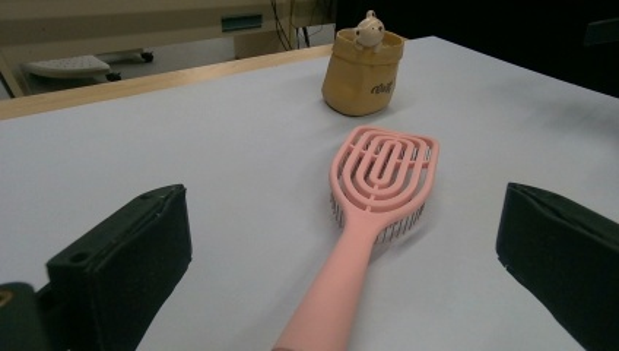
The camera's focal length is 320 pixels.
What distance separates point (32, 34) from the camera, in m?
1.056
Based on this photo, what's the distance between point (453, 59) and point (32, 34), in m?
1.310
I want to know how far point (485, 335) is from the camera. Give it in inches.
6.9
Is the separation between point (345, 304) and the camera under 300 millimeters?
yep
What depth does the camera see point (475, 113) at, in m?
0.397
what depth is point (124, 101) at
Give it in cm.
34.1
